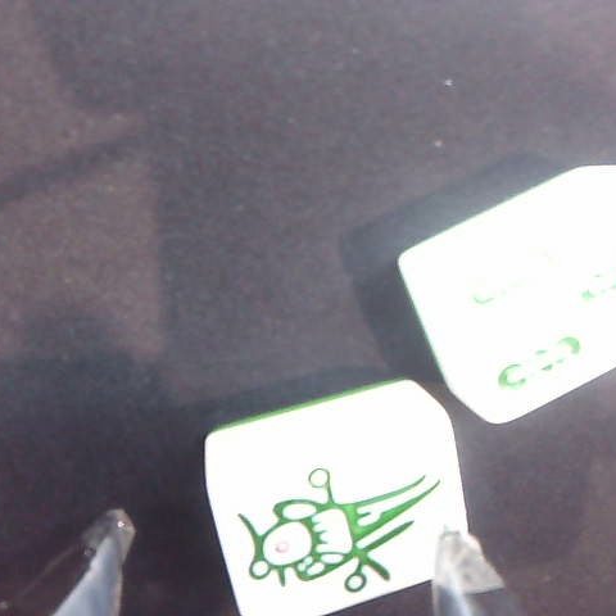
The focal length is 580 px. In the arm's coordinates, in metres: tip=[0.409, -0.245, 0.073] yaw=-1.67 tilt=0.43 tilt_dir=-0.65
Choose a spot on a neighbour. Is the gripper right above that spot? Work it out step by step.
Neighbour: pixel (546, 288)
Spot straight below the gripper: (271, 526)
Offset right in the image ≈ 0.047 m
Offset up in the image ≈ 0.041 m
Image right, in the arm's axes = (cos(yaw), sin(yaw)) = (cos(-1.67), sin(-1.67)) = (-0.099, -0.995)
Image up, in the arm's axes = (-sin(yaw), cos(yaw)) = (0.995, -0.099)
Move = offset right · image right + offset up · image up = 0.047 · (-0.099, -0.995) + 0.041 · (0.995, -0.099) = (0.036, -0.051) m
New position = tip + move = (0.409, -0.245) + (0.036, -0.051) = (0.445, -0.296) m
Distance to move = √(0.036² + (-0.051)²) = 0.062 m
Lined up (within 0.02 m)? 0.062 ≥ 0.02, so no
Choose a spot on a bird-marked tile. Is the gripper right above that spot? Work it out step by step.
Bird-marked tile: pixel (335, 512)
Spot straight below the gripper: (271, 526)
Offset right in the image ≈ 0.011 m
Offset up in the image ≈ 0.001 m
Image right, in the arm's axes = (cos(yaw), sin(yaw)) = (cos(-1.67), sin(-1.67)) = (-0.099, -0.995)
Image up, in the arm's axes = (-sin(yaw), cos(yaw)) = (0.995, -0.099)
Move = offset right · image right + offset up · image up = 0.011 · (-0.099, -0.995) + 0.001 · (0.995, -0.099) = (0.000, -0.011) m
New position = tip + move = (0.409, -0.245) + (0.000, -0.011) = (0.409, -0.256) m
Distance to move = √(0.000² + (-0.011)²) = 0.011 m
Lined up (within 0.02 m)? 0.011 < 0.02, so yes
